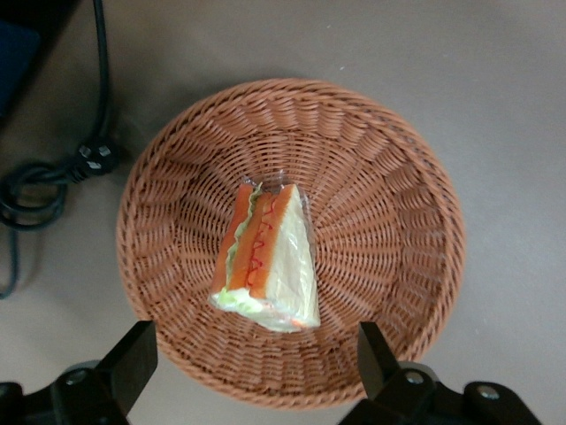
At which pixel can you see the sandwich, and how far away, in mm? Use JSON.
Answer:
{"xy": [267, 258], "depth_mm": 227}

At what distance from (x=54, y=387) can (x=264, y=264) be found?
0.14m

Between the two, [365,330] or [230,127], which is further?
[230,127]

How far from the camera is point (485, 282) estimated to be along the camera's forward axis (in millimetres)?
337

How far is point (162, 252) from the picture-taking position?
0.33 meters

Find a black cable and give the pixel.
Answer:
[53, 177]

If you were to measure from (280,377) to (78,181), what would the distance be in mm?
273

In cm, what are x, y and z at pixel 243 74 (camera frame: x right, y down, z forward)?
(-3.8, -12.8, 30.8)

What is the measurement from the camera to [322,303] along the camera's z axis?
13.49 inches

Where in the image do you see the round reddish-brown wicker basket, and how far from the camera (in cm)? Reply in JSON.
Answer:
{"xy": [390, 177], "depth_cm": 30.0}

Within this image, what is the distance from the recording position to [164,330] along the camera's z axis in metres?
0.32

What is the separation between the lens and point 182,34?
0.999ft

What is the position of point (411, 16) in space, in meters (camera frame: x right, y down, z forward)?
(0.107, -0.170, 0.288)

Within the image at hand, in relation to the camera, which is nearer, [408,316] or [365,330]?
[365,330]

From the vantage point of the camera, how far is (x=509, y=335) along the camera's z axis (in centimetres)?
34.8

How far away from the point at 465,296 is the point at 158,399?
1.179 ft

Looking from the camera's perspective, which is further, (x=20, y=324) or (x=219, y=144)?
(x=20, y=324)

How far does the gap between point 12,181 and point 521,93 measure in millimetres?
473

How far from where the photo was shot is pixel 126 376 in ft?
0.39

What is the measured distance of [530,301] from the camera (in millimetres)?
338
